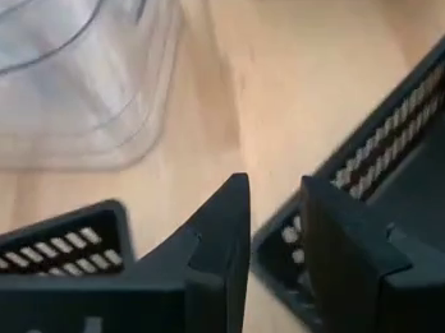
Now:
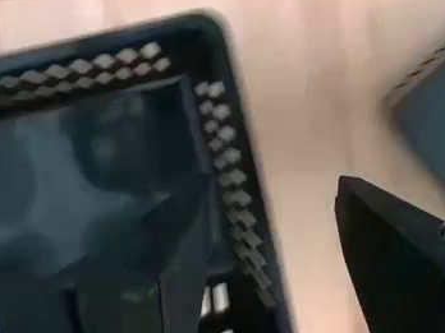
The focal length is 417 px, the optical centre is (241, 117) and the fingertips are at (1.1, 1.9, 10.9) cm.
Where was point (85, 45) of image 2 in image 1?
[39, 226]
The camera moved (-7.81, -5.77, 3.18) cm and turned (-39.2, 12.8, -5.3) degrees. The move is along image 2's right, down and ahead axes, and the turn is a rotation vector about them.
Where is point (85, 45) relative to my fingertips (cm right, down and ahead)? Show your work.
Match in image 1: (39, 226)
Lens distortion: small
Corrected for the turn = (39, 226) rotated by (39.2, -12.8, 5.3) degrees = (-117, -112)
Shift in x = -117 − 85 = -202 px
Pixels from centre = -117 − 241 = -358 px
Depth = (focal length × move right − pixels from centre × move ahead) / shift = (417 × (-7.81) − (-358) × 3.18) / (-202) = (-3256.77 − (-1138.44)) / (-202) = -2118.33 / (-202) = 10.5 cm
Right of the camera = (x − centre x) × depth / focal length = (85 − 241) × 10.5 / 417 = -3.9 cm
Down from the camera = (y − centre y) × depth / focal length = (45 − 117) × 10.5 / 417 = -1.8 cm
Offset = (right, down, depth) − fingertips = (-3.9, -1.8, 10.5) − (1.1, 1.9, 10.9) = (-5.0, -3.7, -0.4) cm
Is that point where the fingertips would close? no
